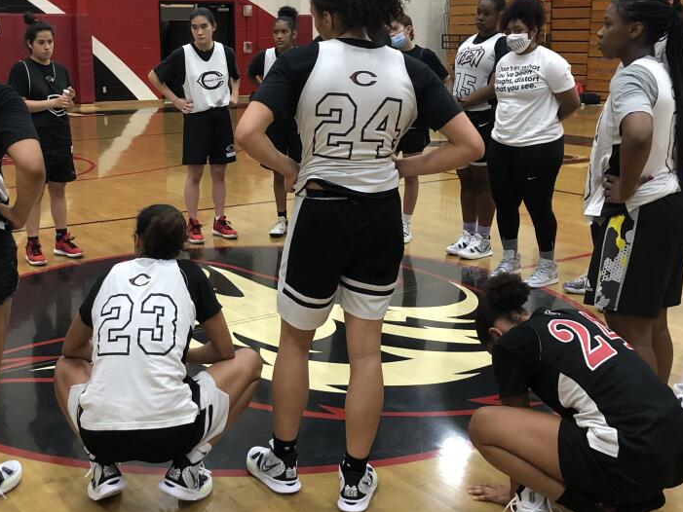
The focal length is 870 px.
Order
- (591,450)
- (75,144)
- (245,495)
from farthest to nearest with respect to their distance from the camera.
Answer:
(75,144), (245,495), (591,450)

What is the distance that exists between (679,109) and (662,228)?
45 cm

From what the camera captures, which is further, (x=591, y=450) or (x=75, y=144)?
(x=75, y=144)

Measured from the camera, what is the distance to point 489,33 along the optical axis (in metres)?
6.28

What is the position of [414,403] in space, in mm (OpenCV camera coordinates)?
(328, 671, 4005)

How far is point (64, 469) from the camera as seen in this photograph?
3.31 m

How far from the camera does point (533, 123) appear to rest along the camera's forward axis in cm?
574

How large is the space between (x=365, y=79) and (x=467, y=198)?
3937 mm

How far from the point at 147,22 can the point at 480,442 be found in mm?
16199

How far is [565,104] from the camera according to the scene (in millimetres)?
5741

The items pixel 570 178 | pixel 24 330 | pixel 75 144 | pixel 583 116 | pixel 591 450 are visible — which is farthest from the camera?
pixel 583 116

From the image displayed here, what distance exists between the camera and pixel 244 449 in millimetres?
3531

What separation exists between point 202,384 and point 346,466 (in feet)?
1.95

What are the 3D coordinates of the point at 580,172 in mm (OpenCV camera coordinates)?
(2684, -946, 9992)

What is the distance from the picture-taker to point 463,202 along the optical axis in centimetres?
671

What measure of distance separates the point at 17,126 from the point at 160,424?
1071mm

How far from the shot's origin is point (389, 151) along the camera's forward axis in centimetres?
301

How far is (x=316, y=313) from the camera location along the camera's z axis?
3068mm

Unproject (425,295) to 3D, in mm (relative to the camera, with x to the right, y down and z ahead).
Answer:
(531, 251, 5610)

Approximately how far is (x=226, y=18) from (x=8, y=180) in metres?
9.79

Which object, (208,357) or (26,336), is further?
(26,336)

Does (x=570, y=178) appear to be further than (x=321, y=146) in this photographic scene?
Yes

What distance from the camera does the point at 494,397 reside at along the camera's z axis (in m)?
4.09
